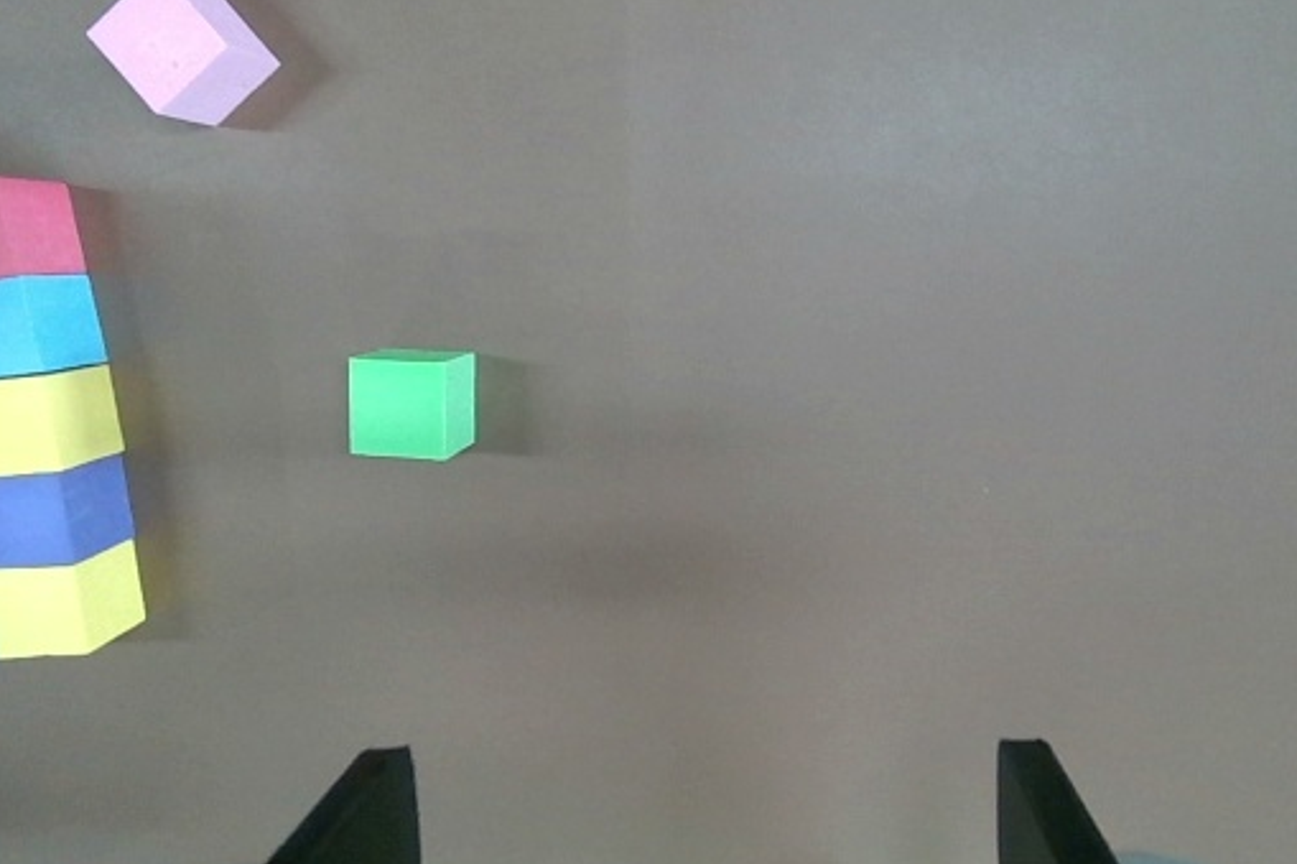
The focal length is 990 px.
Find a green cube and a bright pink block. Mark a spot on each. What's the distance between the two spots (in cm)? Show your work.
Green cube: at (414, 398), depth ≈ 60.0 cm
Bright pink block: at (174, 39), depth ≈ 56.7 cm
Difference in the image plane ≈ 24.5 cm
Depth difference = 60.0 - 56.7 = 3.3 cm
Distance = √(difference in the image plane² + depth difference²) = √(24.5² + 3.3²) = 24.7 cm
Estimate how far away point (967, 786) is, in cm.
70.1
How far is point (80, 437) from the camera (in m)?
0.631
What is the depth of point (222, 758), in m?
0.706
